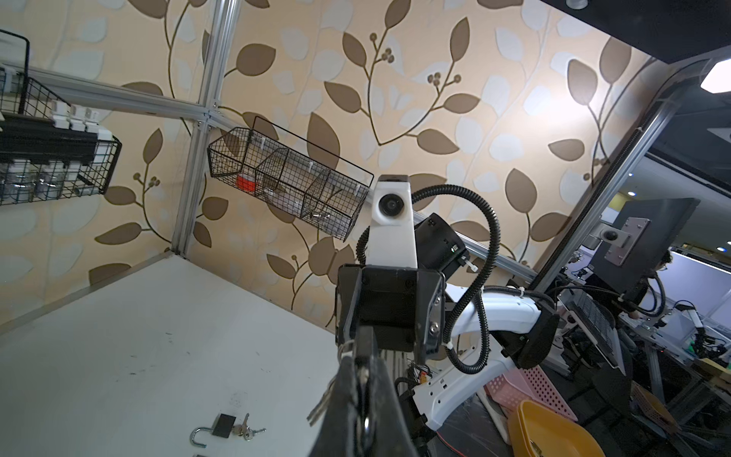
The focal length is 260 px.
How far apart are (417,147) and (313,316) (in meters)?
0.603

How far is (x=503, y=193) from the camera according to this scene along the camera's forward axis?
2.223ft

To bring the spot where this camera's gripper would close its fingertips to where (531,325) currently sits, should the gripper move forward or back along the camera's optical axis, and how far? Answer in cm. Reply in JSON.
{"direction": "forward", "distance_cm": 33.8}

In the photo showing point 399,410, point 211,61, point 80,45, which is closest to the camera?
point 399,410

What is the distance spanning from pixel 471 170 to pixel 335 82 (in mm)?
414

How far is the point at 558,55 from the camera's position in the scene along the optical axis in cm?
58.4

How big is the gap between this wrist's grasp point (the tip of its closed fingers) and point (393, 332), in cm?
14.2

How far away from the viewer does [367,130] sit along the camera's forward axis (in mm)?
681

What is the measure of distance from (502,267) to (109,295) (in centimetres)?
98.3

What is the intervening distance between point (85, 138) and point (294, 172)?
0.421 m

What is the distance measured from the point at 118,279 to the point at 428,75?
916 millimetres

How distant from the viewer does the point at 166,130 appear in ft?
2.078

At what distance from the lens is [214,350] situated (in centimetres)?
58.1

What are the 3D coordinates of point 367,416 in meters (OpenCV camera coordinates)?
(0.001, 0.049, 0.071)

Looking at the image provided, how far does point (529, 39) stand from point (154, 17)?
31.57 inches

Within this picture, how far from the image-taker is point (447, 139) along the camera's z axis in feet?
2.168

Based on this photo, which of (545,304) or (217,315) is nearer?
(545,304)

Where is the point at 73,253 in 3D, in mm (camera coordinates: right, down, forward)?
(-622, 49, 542)

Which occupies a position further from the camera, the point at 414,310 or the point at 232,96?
the point at 232,96

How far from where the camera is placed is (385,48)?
0.626 metres

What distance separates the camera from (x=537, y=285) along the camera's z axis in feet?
2.267

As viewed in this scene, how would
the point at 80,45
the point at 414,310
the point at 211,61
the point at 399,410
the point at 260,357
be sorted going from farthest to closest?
the point at 211,61
the point at 260,357
the point at 80,45
the point at 414,310
the point at 399,410

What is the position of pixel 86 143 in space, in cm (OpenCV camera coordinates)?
(-35.8, -10.3, 32.6)

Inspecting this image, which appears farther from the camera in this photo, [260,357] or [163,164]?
[163,164]

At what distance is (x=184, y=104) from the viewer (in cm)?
62.7

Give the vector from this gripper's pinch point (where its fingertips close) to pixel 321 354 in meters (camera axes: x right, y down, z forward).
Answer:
(-0.118, 0.270, 0.602)

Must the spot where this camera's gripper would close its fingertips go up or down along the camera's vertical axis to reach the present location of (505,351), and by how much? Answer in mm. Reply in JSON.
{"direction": "down", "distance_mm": 154}
